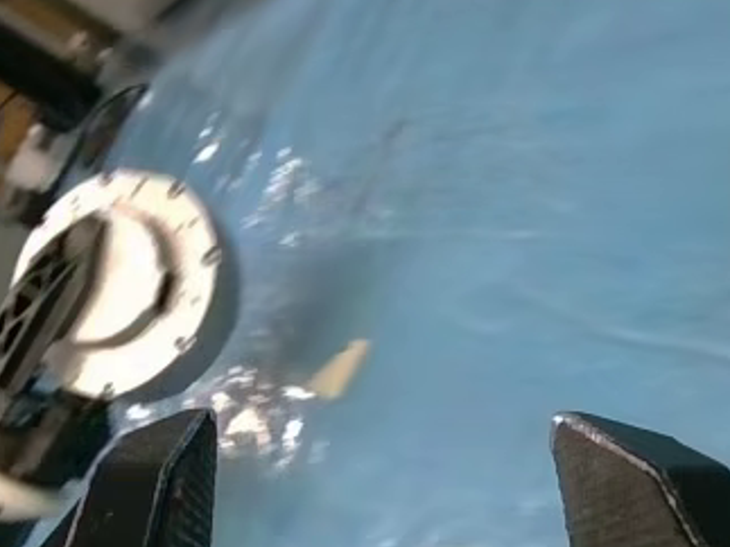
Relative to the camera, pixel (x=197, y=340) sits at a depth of 31.6 centimeters.
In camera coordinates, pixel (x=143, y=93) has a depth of 100.8 centimeters.
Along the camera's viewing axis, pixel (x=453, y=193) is 34.6 centimeters out.
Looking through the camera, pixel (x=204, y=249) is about 32.1 centimeters away.
